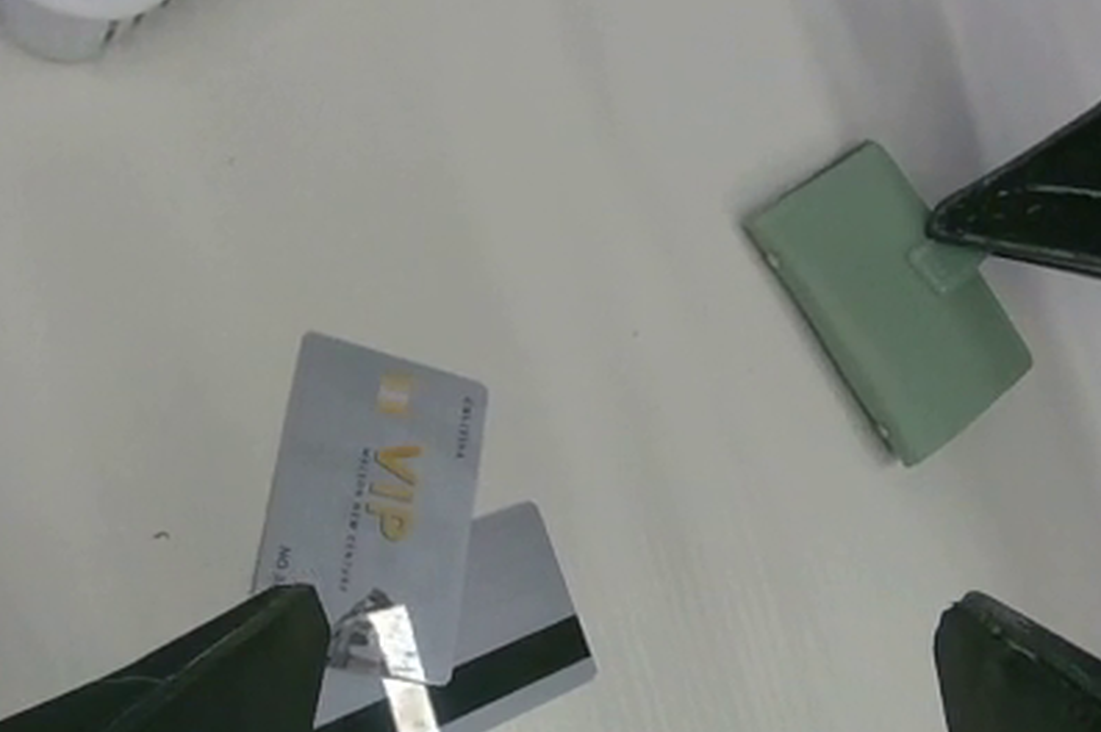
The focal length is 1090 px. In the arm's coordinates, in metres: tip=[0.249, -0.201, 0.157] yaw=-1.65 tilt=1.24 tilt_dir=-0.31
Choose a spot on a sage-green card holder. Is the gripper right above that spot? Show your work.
Sage-green card holder: pixel (899, 306)
Spot straight below the gripper: (307, 706)
Gap right in the picture ≈ 0.197 m
Gap up in the picture ≈ 0.151 m
Picture right, in the arm's axes = (cos(yaw), sin(yaw)) = (cos(-1.65), sin(-1.65)) = (-0.079, -0.997)
Picture up, in the arm's axes = (-sin(yaw), cos(yaw)) = (0.997, -0.079)
Move = gap right × picture right + gap up × picture up = 0.197 × (-0.079, -0.997) + 0.151 × (0.997, -0.079) = (0.135, -0.208) m
Goal = tip + move = (0.249, -0.201) + (0.135, -0.208) = (0.384, -0.409) m
Distance to move = √(0.135² + (-0.208)²) = 0.248 m
Lined up (within 0.02 m)? 0.248 ≥ 0.02, so no
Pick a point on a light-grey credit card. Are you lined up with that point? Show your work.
Light-grey credit card: pixel (384, 436)
Spot straight below the gripper: (307, 706)
Gap right in the picture ≈ 0.013 m
Gap up in the picture ≈ 0.071 m
Picture right, in the arm's axes = (cos(yaw), sin(yaw)) = (cos(-1.65), sin(-1.65)) = (-0.079, -0.997)
Picture up, in the arm's axes = (-sin(yaw), cos(yaw)) = (0.997, -0.079)
Move = gap right × picture right + gap up × picture up = 0.013 × (-0.079, -0.997) + 0.071 × (0.997, -0.079) = (0.070, -0.019) m
Goal = tip + move = (0.249, -0.201) + (0.070, -0.019) = (0.319, -0.220) m
Distance to move = √(0.070² + (-0.019)²) = 0.073 m
Lined up (within 0.02 m)? 0.073 ≥ 0.02, so no
